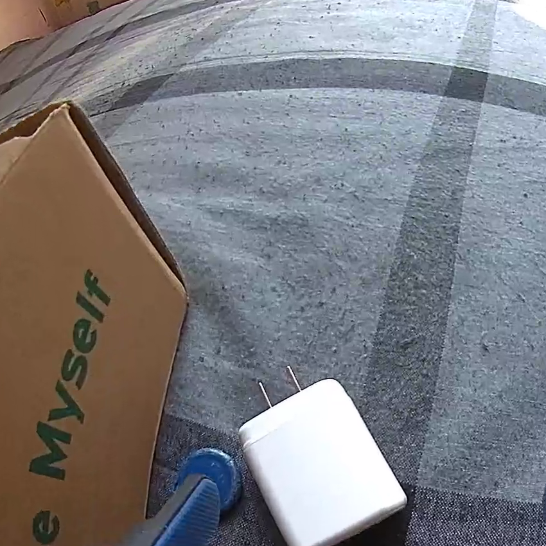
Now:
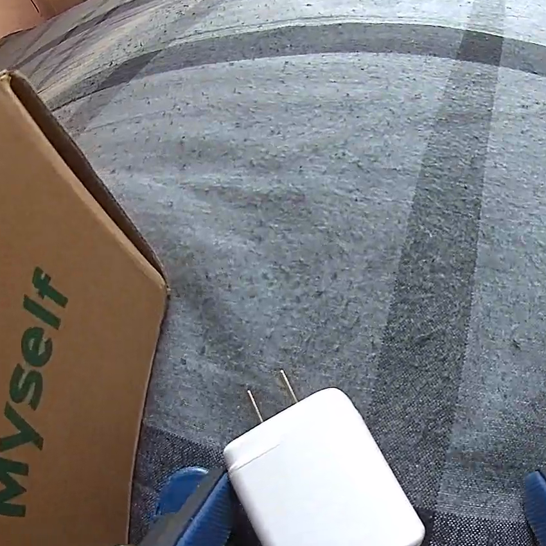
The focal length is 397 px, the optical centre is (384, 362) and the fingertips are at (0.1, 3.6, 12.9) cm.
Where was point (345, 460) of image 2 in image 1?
[340, 437]
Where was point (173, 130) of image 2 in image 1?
[188, 155]
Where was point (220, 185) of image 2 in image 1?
[233, 208]
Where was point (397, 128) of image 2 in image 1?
[389, 162]
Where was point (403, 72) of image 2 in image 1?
[396, 108]
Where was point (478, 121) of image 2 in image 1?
[460, 156]
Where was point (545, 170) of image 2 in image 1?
[517, 199]
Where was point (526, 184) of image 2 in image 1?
[499, 212]
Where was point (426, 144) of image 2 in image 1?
[413, 177]
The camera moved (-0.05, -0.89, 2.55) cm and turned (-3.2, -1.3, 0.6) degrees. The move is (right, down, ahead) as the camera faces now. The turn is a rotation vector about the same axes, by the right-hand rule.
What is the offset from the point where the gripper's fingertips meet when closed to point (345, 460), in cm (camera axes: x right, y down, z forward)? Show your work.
Match in image 1: (340, 437)
Lens distortion: small
With the camera's turn undone = (340, 437) rotated by (3.2, 1.3, -0.6) degrees = (350, 415)
Disparity in y = 415 - 460 = -45 px
Pixels from centre = 415 - 362 = 53 px
Depth = (focal length × move down - pixels from centre × move ahead) / disparity = (397 × (-0.89) - 53 × 2.55) / (-45) = (-353.33 - 135.15) / (-45) = -488.48 / (-45) = 10.9 cm
Right of the camera = (x - centre x) × depth / focal length = (345 - 384) × 10.9 / 397 = -1.1 cm
Down from the camera = (y - centre y) × depth / focal length = (460 - 362) × 10.9 / 397 = 2.7 cm
From the fingertips = (right, down, depth) - fingertips = (-1.1, 2.7, 10.9) - (0.1, 3.6, 12.9) = (-1.2, -0.9, -2.0) cm
Between the fingers? maybe
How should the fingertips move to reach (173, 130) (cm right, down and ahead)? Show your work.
Match in image 1: (188, 155)
Lens distortion: too large to triangulate
Estimated depth ≈ 18.1 cm
Right of the camera ≈ -12.6 cm
Down from the camera ≈ -13.8 cm
From the fingertips = (right, down, depth) - fingertips = (-12.6, -13.8, 18.1) - (0.1, 3.6, 12.9) = (-12.7, -17.4, 5.2) cm
Between the fingers? no
